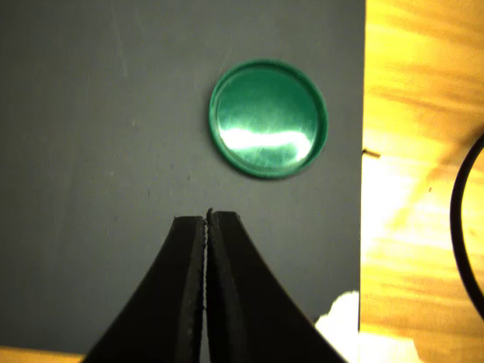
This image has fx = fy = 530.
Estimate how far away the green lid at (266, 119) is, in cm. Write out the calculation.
True size ≈ 8.3 cm
Edges: (209, 119), (327, 119)
Size in the image = 327 - 209 = 118 px
Depth = focal length · true size / size in the image = 530 · 8.3 / 118 = 37.3 cm
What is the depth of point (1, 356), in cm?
31.4
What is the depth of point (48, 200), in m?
0.343
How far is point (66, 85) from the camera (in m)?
0.369
